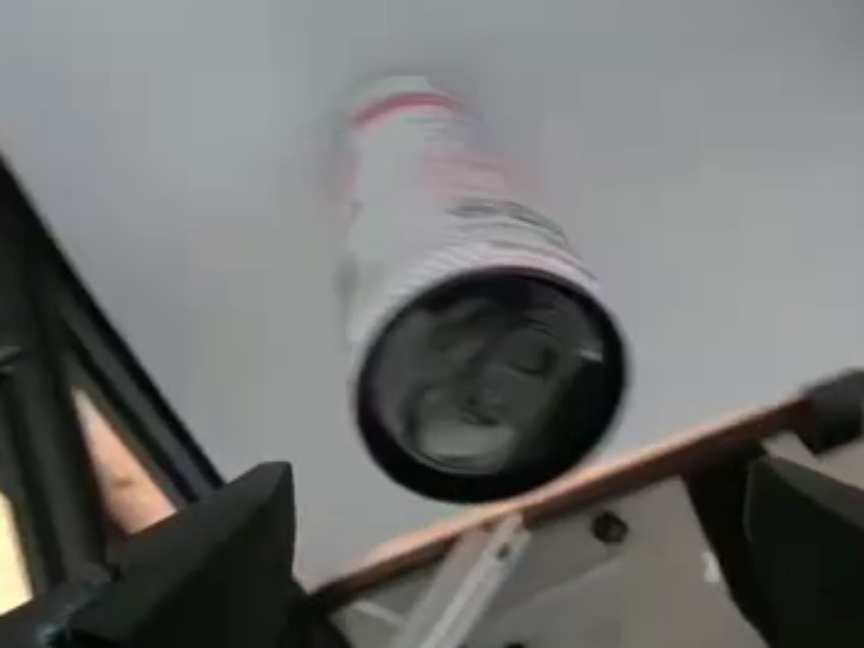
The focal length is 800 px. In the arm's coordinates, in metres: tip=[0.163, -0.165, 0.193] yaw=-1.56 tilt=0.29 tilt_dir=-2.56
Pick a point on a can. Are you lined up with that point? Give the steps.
Can: at (487, 352)
Where the gripper would land: (447, 331)
Offset right in the image ≈ 0.007 m
Offset up in the image ≈ -0.005 m
Image right, in the arm's axes = (cos(yaw), sin(yaw)) = (cos(-1.56), sin(-1.56)) = (0.011, -1.000)
Image up, in the arm's axes = (-sin(yaw), cos(yaw)) = (1.000, 0.011)
Move = offset right · image right + offset up · image up = 0.007 · (0.011, -1.000) + (-0.005) · (1.000, 0.011) = (-0.005, -0.007) m
Target = tip + move = (0.163, -0.165) + (-0.005, -0.007) = (0.158, -0.172) m
Distance to move = √((-0.005)² + (-0.007)²) = 0.009 m
Lined up (within 0.02 m)? 0.009 < 0.02, so yes
